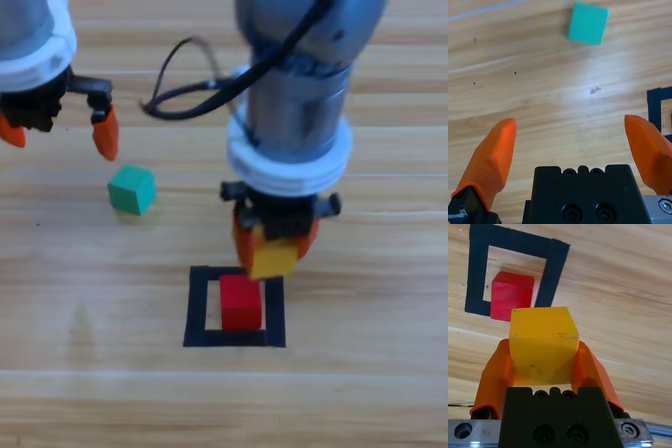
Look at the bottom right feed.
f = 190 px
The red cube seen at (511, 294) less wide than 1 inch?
nope

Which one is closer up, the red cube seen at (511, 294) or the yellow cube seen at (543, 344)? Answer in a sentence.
The yellow cube is nearer the lens.

